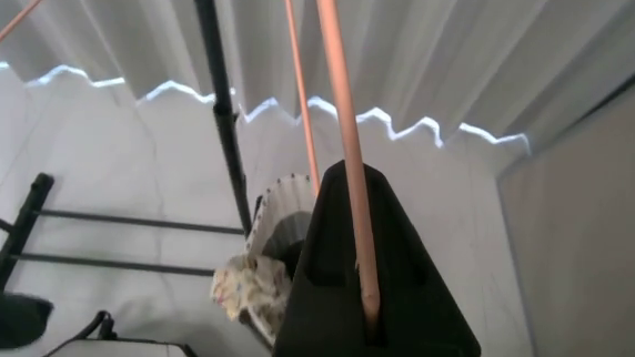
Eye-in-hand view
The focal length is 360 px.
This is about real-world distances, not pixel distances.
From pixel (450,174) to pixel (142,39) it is 46.9 inches.
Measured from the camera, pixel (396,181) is 52.0 inches away.
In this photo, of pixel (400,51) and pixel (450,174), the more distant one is pixel (450,174).
